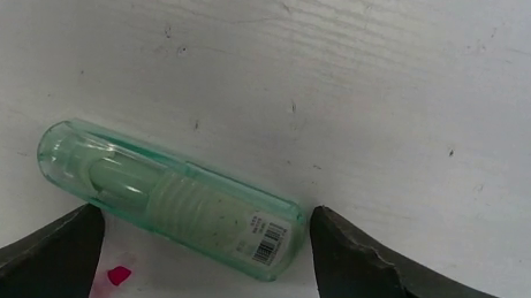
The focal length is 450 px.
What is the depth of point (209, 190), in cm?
13.7
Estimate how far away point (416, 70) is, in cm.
13.7
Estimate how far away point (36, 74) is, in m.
0.14
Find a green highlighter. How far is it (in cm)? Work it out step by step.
Pixel: (226, 219)
Endpoints: (39, 144), (297, 249)
Size in the image = √((297 − 39)² + (249 − 144)²) = 279 px
Real size ≈ 8.9 cm
Distance = focal length × real size / size in the image = 450 × 8.9 / 279 = 14.4 cm
